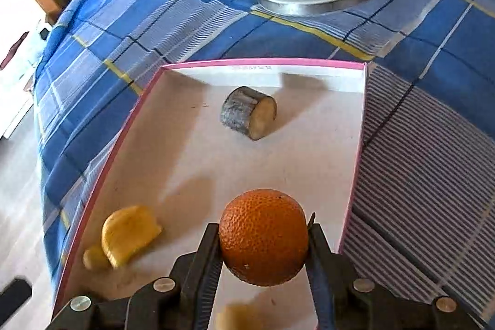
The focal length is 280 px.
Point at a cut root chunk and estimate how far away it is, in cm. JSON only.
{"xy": [249, 111], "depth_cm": 18.5}
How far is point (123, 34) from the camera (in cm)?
40.8
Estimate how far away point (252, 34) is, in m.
0.277
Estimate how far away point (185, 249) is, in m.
0.184
